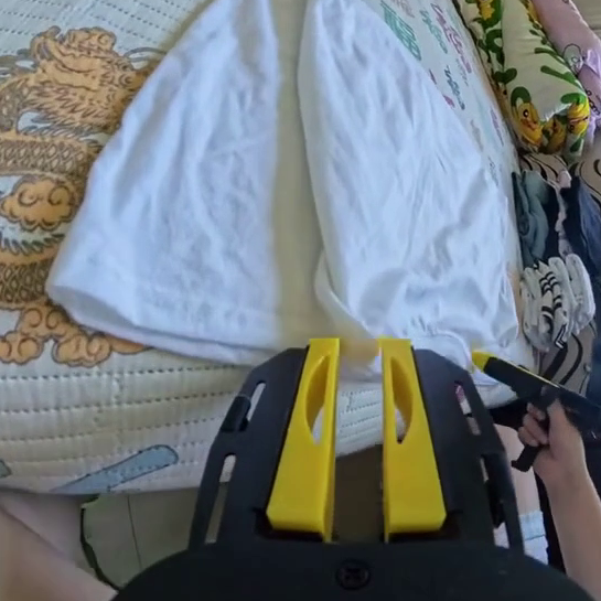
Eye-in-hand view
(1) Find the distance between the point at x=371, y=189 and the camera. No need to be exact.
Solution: The point at x=371, y=189 sits about 26 cm away.
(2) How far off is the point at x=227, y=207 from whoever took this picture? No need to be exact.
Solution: Around 19 cm.
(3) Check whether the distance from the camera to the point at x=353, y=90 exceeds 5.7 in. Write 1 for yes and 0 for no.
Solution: 1
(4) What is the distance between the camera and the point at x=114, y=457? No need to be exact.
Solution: It's 14 cm away.
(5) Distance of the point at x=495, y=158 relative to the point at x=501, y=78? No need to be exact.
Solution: ~69 cm
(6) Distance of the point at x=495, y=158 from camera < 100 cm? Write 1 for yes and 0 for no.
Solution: 1
